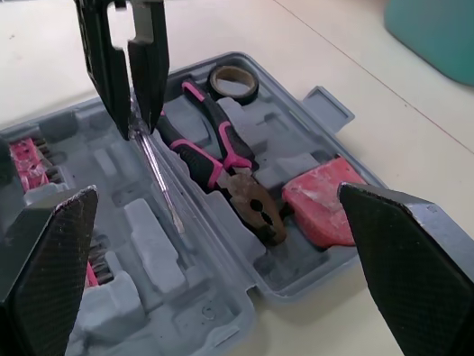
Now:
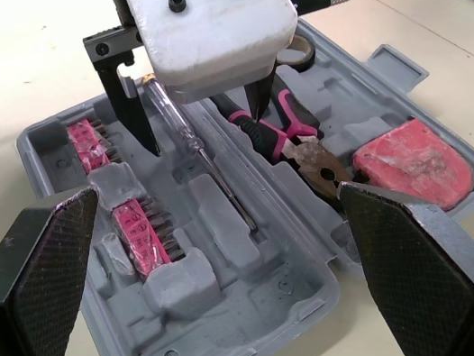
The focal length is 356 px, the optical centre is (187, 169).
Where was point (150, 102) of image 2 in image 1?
[97, 124]
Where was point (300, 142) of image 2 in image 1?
[234, 173]
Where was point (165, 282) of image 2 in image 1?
[90, 305]
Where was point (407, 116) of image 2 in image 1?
[335, 154]
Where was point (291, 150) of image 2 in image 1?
[225, 181]
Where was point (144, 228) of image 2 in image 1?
hidden
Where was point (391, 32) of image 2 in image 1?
[330, 73]
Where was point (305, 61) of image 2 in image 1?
[249, 95]
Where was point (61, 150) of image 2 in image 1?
[1, 167]
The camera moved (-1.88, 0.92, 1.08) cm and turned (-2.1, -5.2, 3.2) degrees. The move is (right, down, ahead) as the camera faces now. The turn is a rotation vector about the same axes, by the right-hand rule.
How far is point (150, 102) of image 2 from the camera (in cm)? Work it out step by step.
Match in image 1: (97, 124)
Lens distortion: small
With the camera's turn undone = (97, 124) rotated by (2.1, 5.2, -3.2) degrees = (128, 116)
Disparity in x = 128 - 150 = -22 px
Pixels from centre = 128 - 187 = -59 px
Depth = (focal length * move right - pixels from centre * move ahead) / disparity = (356 * (-1.88) - (-59) * 1.08) / (-22) = (-669.28 - (-63.72)) / (-22) = -605.56 / (-22) = 27.5 cm
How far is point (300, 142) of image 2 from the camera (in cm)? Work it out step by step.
Match in image 1: (234, 173)
Lens distortion: small
With the camera's turn undone = (234, 173) rotated by (2.1, 5.2, -3.2) degrees = (267, 156)
Disparity in x = 267 - 300 = -33 px
Pixels from centre = 267 - 187 = 80 px
Depth = (focal length * move right - pixels from centre * move ahead) / disparity = (356 * (-1.88) - 80 * 1.08) / (-33) = (-669.28 - 86.4) / (-33) = -755.68 / (-33) = 22.9 cm
